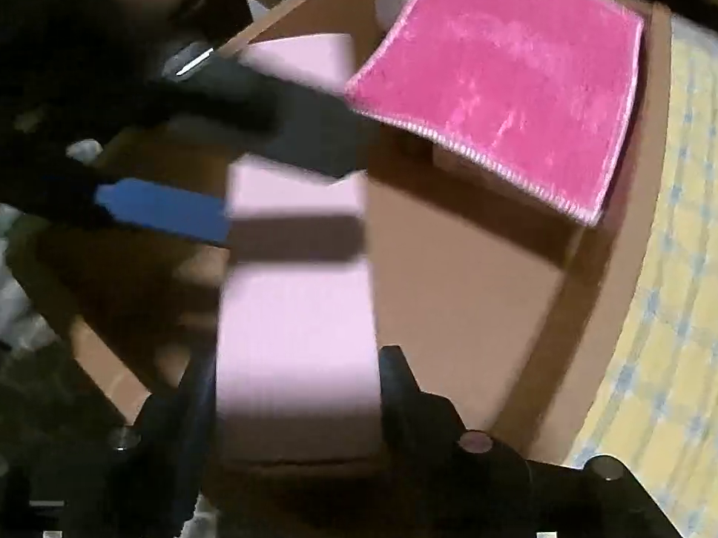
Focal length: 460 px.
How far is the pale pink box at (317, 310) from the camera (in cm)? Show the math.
Real size ≈ 3.9 cm
Edges: (219, 310), (372, 310)
Size in the image = 372 − 219 = 153 px
Distance = focal length × real size ÷ size in the image = 460 × 3.9 ÷ 153 = 11.7 cm
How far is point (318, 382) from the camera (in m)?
0.10
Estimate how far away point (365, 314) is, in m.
0.11
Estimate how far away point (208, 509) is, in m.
0.19
